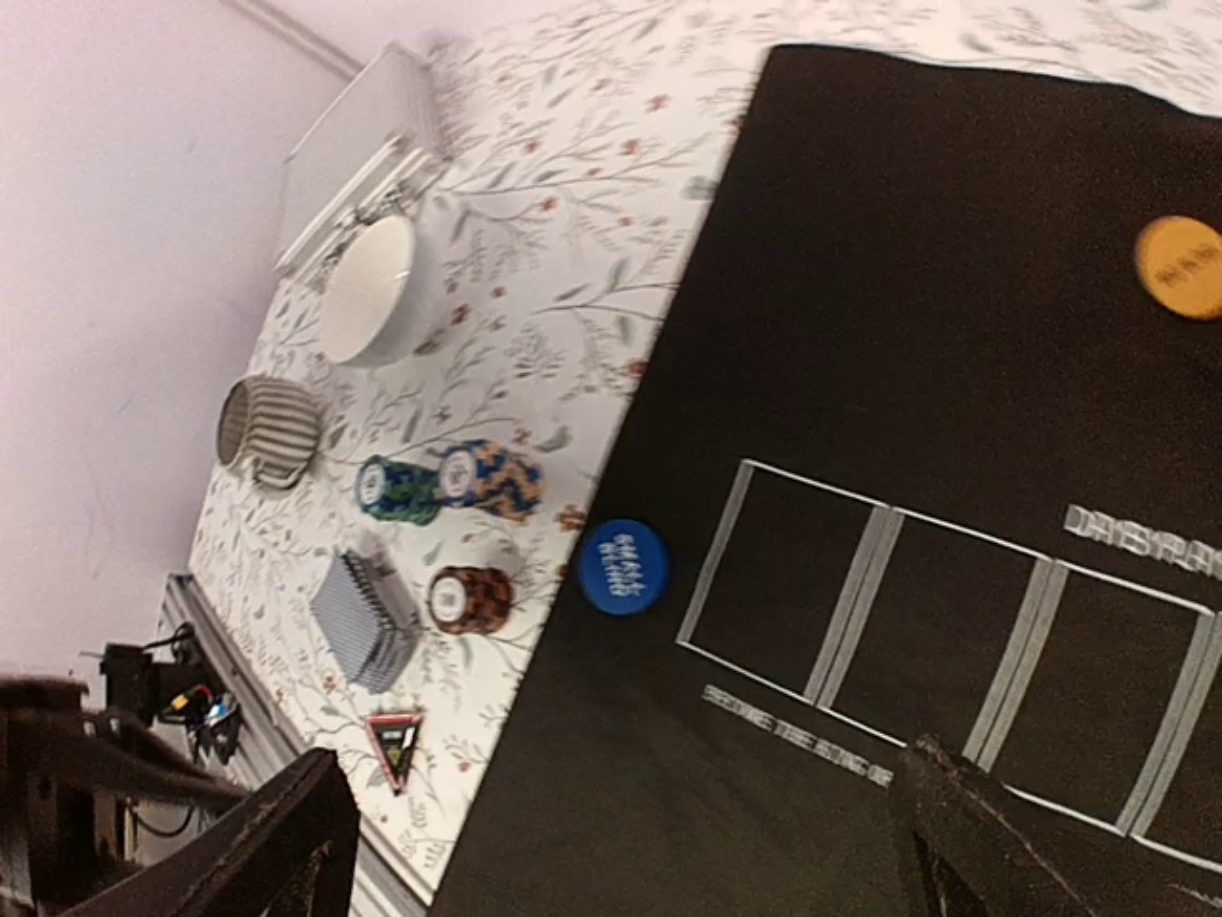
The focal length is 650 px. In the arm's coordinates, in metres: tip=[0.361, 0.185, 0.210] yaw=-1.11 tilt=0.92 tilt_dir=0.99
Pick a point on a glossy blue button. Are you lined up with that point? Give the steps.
Glossy blue button: pixel (625, 568)
Spot straight below the gripper: (878, 691)
Error right in the picture ~ -0.121 m
Error up in the picture ~ 0.068 m
Picture right, in the arm's axes = (cos(yaw), sin(yaw)) = (cos(-1.11), sin(-1.11)) = (0.445, -0.896)
Picture up, in the arm's axes = (-sin(yaw), cos(yaw)) = (0.896, 0.445)
Move = error right * picture right + error up * picture up = -0.121 * (0.445, -0.896) + 0.068 * (0.896, 0.445) = (0.007, 0.139) m
New position = tip + move = (0.361, 0.185) + (0.007, 0.139) = (0.368, 0.324) m
Distance to move = sqrt(0.007**2 + 0.139**2) = 0.139 m
Lined up (within 0.02 m)? 0.139 >= 0.02, so no
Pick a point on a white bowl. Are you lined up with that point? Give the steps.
White bowl: pixel (375, 316)
Spot straight below the gripper: (878, 691)
Error right in the picture ~ -0.306 m
Error up in the picture ~ 0.261 m
Picture right, in the arm's axes = (cos(yaw), sin(yaw)) = (cos(-1.11), sin(-1.11)) = (0.445, -0.896)
Picture up, in the arm's axes = (-sin(yaw), cos(yaw)) = (0.896, 0.445)
Move = error right * picture right + error up * picture up = -0.306 * (0.445, -0.896) + 0.261 * (0.896, 0.445) = (0.098, 0.390) m
New position = tip + move = (0.361, 0.185) + (0.098, 0.390) = (0.459, 0.575) m
Distance to move = sqrt(0.098**2 + 0.390**2) = 0.402 m
Lined up (within 0.02 m)? 0.402 >= 0.02, so no
